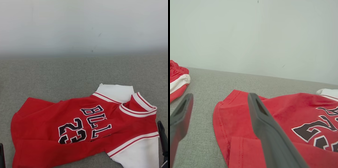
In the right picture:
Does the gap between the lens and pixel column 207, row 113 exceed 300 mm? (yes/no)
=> no
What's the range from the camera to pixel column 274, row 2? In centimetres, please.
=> 55.3 cm
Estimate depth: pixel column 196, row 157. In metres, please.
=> 0.176 m
